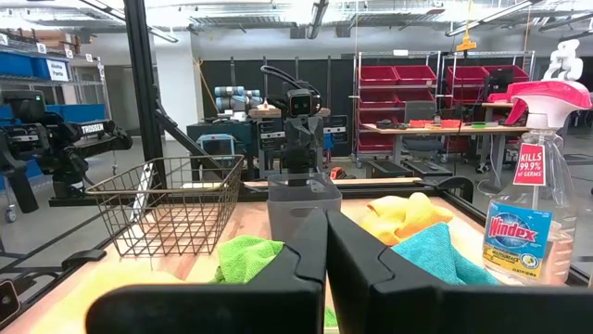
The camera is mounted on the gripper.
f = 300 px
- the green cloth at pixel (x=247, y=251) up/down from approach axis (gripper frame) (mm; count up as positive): -149
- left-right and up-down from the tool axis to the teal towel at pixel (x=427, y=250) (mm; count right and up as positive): 153, -176
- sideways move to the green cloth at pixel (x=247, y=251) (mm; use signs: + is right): -68
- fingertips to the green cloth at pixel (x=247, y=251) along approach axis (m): 0.19
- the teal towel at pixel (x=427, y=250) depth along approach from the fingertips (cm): 23
